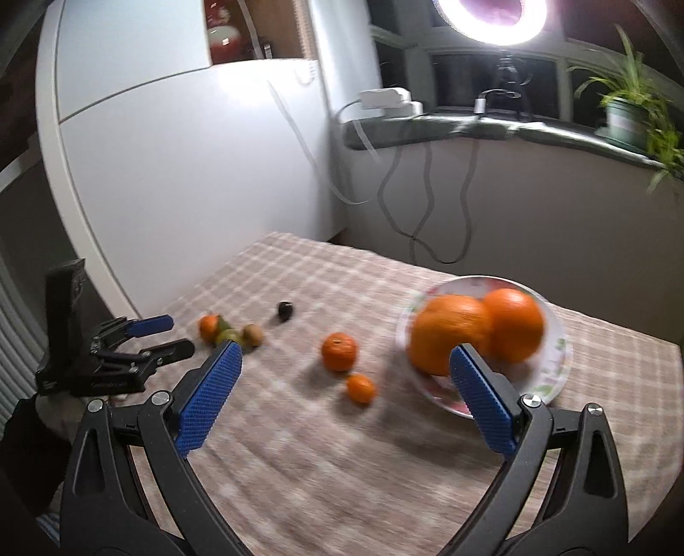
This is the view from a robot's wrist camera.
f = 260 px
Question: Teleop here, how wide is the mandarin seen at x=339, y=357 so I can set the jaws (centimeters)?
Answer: 3.6

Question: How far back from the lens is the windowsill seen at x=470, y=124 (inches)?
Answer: 17.0

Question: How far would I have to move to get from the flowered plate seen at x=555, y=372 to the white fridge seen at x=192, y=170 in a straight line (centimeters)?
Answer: 59.2

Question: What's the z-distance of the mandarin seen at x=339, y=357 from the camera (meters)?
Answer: 0.238

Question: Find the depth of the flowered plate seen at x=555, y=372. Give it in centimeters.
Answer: 16.4

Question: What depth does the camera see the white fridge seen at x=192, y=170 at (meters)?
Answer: 0.405

